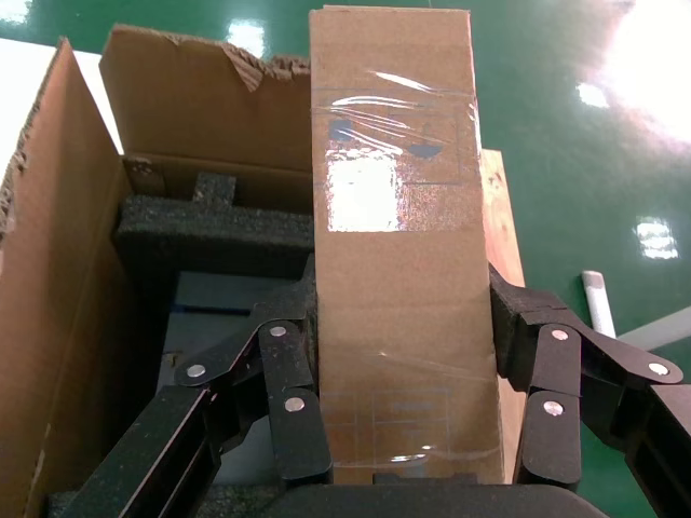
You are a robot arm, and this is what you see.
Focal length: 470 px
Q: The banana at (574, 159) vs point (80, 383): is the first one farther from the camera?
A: I can't answer that: there isn't a banana in the photo.
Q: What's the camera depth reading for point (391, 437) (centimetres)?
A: It's about 13.6 cm away.
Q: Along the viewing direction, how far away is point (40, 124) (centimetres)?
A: Around 32.0 cm.
